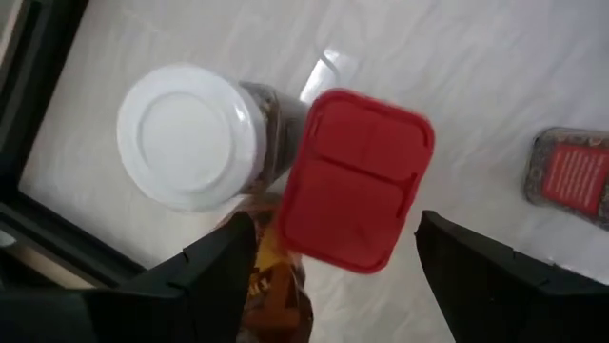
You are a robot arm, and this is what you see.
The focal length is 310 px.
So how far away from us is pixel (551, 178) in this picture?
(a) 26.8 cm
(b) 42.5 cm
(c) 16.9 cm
(c) 16.9 cm
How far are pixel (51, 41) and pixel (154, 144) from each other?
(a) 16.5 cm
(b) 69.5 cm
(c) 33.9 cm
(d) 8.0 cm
(a) 16.5 cm
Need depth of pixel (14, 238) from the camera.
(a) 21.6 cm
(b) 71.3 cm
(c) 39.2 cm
(a) 21.6 cm
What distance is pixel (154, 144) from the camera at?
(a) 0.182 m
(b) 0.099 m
(b) 0.099 m
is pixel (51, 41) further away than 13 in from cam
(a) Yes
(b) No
(b) No
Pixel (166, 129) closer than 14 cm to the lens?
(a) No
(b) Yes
(b) Yes
